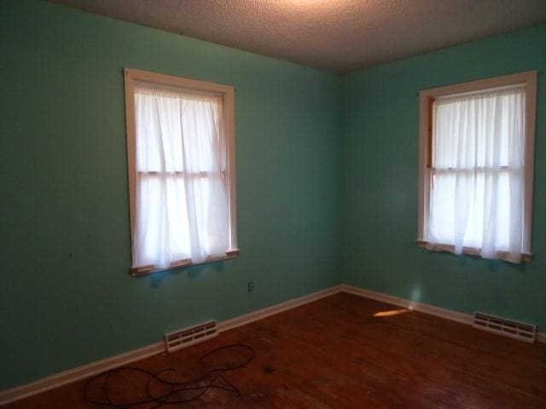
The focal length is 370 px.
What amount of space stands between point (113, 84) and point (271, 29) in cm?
136

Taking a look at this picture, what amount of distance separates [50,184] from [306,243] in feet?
8.87

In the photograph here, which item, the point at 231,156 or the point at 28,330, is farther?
the point at 231,156

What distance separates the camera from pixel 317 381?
2713mm

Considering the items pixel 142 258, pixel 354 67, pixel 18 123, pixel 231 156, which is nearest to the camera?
pixel 18 123

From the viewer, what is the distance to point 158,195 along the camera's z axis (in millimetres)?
3107

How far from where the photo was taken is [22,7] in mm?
2486

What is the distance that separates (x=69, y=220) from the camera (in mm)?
2723

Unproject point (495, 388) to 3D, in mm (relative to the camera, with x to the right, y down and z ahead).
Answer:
(1536, 1271, 2582)

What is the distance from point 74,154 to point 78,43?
81 centimetres

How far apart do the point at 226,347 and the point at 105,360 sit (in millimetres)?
972

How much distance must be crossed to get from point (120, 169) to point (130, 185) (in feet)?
0.47

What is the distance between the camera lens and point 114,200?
2922mm

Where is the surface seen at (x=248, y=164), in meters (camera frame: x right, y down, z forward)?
(-0.25, -0.41, 3.77)

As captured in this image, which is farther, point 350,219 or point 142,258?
point 350,219

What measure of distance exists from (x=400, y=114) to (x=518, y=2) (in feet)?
5.03

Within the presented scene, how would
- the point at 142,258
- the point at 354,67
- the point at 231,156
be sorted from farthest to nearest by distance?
1. the point at 354,67
2. the point at 231,156
3. the point at 142,258

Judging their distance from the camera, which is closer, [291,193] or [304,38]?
[304,38]

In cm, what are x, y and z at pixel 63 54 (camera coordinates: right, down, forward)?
(-149, -107, 266)

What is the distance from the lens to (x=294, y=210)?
424 cm

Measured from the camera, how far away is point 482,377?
107 inches

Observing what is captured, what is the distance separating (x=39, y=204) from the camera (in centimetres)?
260

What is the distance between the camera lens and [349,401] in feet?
8.07
